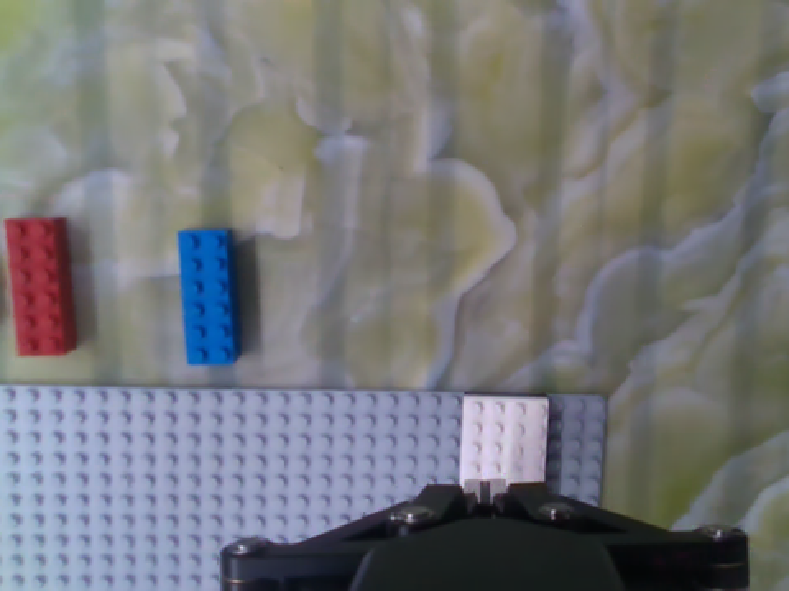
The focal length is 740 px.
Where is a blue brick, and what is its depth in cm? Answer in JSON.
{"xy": [209, 296], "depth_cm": 25.9}
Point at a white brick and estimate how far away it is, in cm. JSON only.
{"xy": [505, 439], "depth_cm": 27.9}
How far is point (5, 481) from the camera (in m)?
0.269
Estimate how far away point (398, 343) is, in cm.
27.8
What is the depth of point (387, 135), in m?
0.265
